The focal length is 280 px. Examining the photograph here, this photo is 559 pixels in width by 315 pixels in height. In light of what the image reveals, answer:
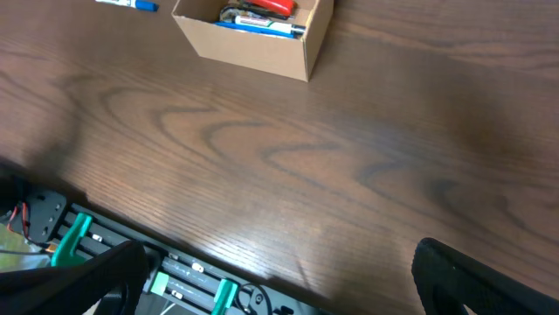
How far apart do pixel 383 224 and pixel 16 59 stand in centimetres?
70.9

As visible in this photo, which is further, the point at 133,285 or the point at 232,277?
the point at 232,277

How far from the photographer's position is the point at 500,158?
1.194 feet

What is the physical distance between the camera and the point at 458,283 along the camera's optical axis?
70 millimetres

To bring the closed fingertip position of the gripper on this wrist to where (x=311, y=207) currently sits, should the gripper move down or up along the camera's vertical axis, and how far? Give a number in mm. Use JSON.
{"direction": "down", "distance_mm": 34}

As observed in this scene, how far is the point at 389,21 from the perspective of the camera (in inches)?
17.43

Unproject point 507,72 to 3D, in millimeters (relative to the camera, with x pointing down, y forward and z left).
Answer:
(-118, 394, -323)

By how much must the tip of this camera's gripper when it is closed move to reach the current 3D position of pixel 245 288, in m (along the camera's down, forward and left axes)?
(0.127, 0.251, 0.038)

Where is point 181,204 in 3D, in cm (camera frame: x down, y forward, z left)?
(6.9, 40.9, 13.8)

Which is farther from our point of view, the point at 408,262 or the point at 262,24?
the point at 262,24

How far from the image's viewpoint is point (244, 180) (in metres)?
0.405

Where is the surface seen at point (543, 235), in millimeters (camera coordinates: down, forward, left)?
(94, 334, -317)

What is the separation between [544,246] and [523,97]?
19.3 centimetres

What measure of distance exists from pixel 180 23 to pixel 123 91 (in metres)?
0.172

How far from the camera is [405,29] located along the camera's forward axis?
0.435 meters

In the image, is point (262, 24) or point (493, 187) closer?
point (493, 187)

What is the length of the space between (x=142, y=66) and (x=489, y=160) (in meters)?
0.547

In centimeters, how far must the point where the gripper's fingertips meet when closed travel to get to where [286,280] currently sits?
29.4

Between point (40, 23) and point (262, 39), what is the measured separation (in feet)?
1.634

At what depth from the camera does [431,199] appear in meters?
0.362

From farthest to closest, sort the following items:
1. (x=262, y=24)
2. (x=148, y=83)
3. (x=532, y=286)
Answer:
(x=148, y=83) > (x=262, y=24) > (x=532, y=286)

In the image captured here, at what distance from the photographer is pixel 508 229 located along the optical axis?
34.0 cm

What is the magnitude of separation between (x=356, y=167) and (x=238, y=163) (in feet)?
0.551

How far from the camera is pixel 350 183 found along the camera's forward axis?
0.383m

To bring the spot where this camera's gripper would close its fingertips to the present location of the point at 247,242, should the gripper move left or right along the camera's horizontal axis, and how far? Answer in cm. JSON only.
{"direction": "left", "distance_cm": 3.9}

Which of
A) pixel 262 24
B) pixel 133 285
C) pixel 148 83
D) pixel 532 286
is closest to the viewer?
pixel 133 285

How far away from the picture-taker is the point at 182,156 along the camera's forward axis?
1.410 ft
